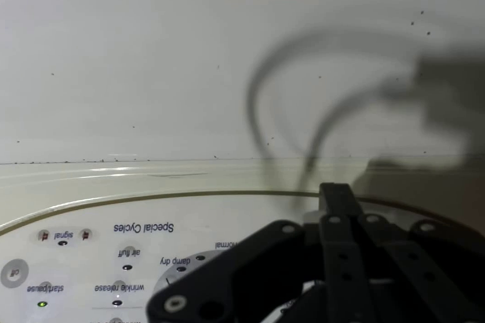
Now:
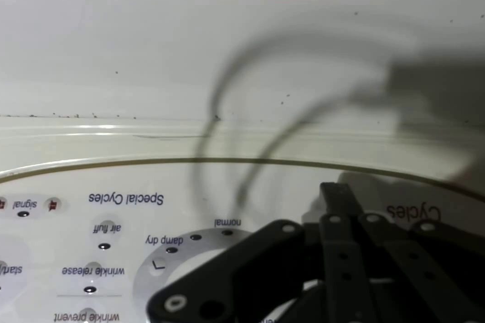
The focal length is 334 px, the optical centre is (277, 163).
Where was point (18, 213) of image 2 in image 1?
[58, 243]
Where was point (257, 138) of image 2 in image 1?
[249, 173]
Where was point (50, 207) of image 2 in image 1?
[84, 237]
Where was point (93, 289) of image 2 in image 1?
[120, 302]
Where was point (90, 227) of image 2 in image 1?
[115, 252]
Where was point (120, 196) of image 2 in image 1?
[138, 226]
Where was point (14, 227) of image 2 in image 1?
[56, 254]
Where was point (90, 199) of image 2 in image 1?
[115, 229]
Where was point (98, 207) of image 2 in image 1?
[121, 235]
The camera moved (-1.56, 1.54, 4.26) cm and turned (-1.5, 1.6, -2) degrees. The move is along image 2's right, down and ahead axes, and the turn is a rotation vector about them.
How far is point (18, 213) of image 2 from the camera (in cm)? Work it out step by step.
Same point in image 1: (58, 243)
Lens distortion: small
Without the rotation = (58, 243) rotated by (1.5, -1.6, 2) degrees = (43, 227)
Parallax in x = 43 - 18 = 25 px
Pixels from centre = 43 - 277 = -234 px
Depth = (focal length · move right - pixels from centre · move ahead) / parallax = (334 · (-1.56) - (-234) · 4.26) / 25 = (-521.04 - (-996.84)) / 25 = 475.8 / 25 = 19.0 cm
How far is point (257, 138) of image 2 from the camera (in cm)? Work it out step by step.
Same point in image 1: (249, 173)
Lens distortion: small
Without the rotation = (249, 173) rotated by (1.5, -1.6, 2) degrees = (239, 163)
Parallax in y = 163 - 138 = 25 px
Pixels from centre = 163 - 163 = 0 px
Depth = (focal length · move down - pixels from centre · move ahead) / parallax = (334 · 1.54 - 0 · 4.26) / 25 = (514.36 - 0) / 25 = 514.36 / 25 = 20.6 cm
